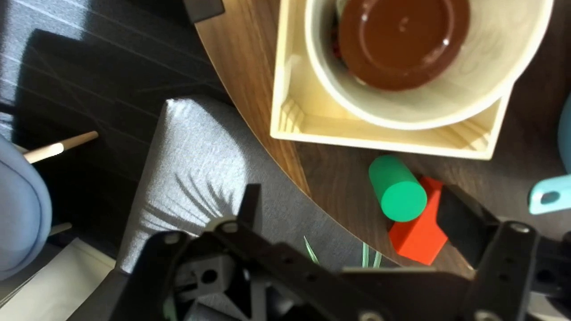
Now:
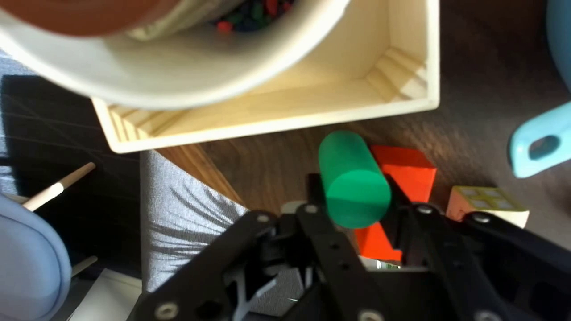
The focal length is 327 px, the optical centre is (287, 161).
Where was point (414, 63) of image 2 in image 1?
[482, 130]
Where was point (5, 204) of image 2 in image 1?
[7, 151]
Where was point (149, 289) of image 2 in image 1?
[123, 266]
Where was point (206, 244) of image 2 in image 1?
[193, 235]
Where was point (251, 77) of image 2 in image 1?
[434, 121]
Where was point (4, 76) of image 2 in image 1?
[36, 29]
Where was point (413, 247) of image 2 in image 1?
on the gripper
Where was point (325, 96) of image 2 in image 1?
[409, 133]
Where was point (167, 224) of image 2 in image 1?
[162, 207]
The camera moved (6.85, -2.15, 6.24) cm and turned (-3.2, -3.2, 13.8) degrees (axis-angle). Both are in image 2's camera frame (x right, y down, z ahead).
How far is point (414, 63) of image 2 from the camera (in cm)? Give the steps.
Match in image 1: (482, 130)
Lens distortion: small
With the camera's turn undone = (482, 130) rotated by (3.2, 3.2, -13.8) degrees = (494, 60)
Disparity in x = 494 − 414 = 80 px
Pixels from centre = 494 − 287 = 207 px
Depth = (focal length × move right − pixels from centre × move ahead) / disparity = (327 × 6.85 − 207 × 6.24) / 80 = (2239.95 − 1291.68) / 80 = 948.27 / 80 = 11.9 cm
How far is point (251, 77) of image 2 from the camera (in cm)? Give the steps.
Match in image 1: (434, 121)
Lens distortion: small
With the camera's turn undone = (434, 121) rotated by (3.2, 3.2, -13.8) degrees = (442, 64)
Disparity in x = 442 − 251 = 191 px
Pixels from centre = 442 − 287 = 155 px
Depth = (focal length × move right − pixels from centre × move ahead) / disparity = (327 × 6.85 − 155 × 6.24) / 191 = (2239.95 − 967.2) / 191 = 1272.75 / 191 = 6.7 cm
